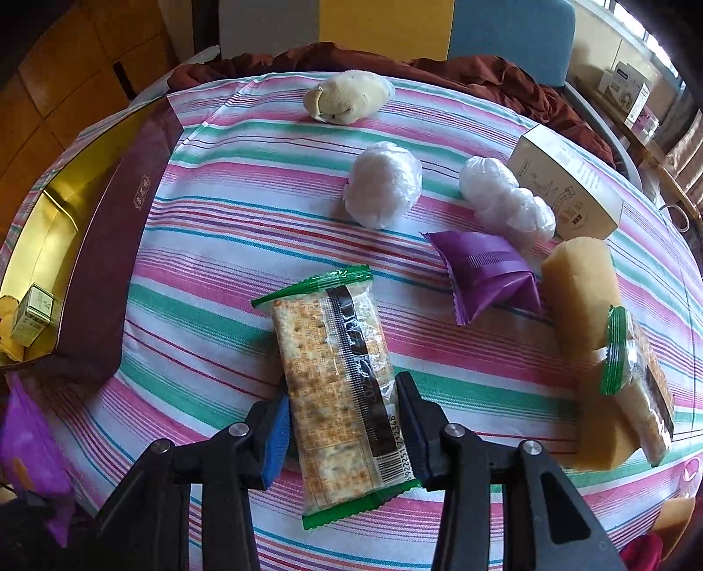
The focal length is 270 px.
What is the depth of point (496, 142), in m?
0.197
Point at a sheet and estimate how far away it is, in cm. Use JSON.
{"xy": [246, 228], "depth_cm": 15.7}
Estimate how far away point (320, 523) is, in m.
0.079
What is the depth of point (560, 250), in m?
0.116
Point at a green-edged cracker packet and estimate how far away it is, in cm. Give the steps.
Pixel: (325, 343)
Edges: (289, 400), (393, 379)
Size in pixels = √((393 − 289)² + (400 − 379)²) = 106 px
Actual size ≈ 4.1 cm
Distance from the camera = focal length × actual size / size in pixels = 270 × 4.1 / 106 = 10.4 cm
